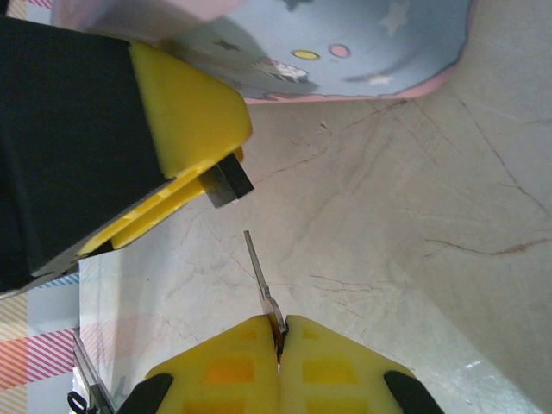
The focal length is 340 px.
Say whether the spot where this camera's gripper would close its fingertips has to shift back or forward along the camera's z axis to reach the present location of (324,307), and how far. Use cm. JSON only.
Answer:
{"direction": "forward", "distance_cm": 4.2}

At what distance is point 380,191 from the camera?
11.5cm

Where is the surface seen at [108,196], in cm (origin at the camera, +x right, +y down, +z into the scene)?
(-3.7, -0.3, 7.7)

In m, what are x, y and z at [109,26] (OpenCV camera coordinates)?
(-0.039, -0.043, 0.080)

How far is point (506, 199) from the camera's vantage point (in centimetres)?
8.6

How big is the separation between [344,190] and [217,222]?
9.8 cm

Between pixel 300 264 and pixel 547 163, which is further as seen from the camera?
pixel 300 264

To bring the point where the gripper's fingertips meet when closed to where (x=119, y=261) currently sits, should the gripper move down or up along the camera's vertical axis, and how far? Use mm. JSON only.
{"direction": "down", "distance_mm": 26}

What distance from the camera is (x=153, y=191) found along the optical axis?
0.264 ft

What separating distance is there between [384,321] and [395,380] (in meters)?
0.056

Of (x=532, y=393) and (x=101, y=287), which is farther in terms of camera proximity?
(x=101, y=287)

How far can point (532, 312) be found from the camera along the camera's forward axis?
8.2 cm

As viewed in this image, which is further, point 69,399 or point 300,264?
point 69,399

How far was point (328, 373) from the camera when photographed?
0.065 meters

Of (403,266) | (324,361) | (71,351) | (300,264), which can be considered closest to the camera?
(324,361)

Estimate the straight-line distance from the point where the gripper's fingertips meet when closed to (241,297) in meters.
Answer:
0.093

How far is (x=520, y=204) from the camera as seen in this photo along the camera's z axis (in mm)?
83

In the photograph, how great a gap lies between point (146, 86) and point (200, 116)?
0.61 inches

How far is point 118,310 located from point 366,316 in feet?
1.159

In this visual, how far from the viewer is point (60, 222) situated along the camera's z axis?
0.239ft

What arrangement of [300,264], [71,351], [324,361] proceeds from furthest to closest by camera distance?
[71,351] → [300,264] → [324,361]

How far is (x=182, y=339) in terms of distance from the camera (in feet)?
0.807

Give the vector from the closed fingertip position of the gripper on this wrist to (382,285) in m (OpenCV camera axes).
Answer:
(0.036, -0.009, 0.022)

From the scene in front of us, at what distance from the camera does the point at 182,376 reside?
0.208 feet

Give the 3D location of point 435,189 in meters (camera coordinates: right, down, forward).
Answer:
(0.048, -0.006, 0.100)

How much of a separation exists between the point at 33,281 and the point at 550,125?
0.128m

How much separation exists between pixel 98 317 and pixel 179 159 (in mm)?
484
